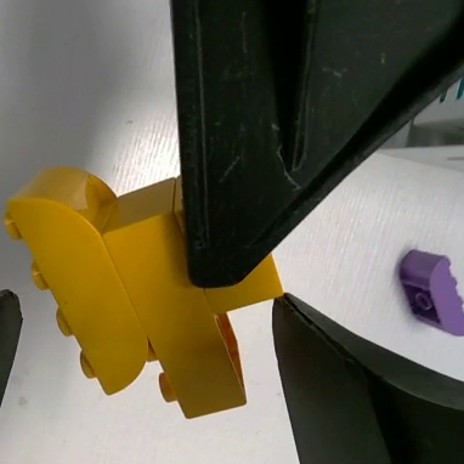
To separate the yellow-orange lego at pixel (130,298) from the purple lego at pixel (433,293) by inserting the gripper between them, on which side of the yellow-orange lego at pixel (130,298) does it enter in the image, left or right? Right.
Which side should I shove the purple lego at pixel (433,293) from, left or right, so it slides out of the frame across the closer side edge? Left.
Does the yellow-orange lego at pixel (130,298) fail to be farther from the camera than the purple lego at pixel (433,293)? Yes.
